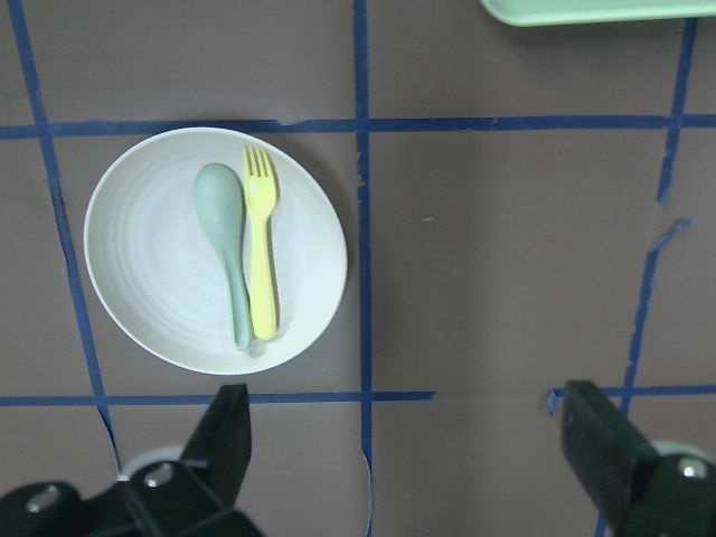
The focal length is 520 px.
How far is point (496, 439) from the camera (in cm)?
49.3
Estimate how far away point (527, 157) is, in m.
0.41
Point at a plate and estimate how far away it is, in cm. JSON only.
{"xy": [147, 281], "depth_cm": 42.8}
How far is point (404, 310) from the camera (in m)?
0.45
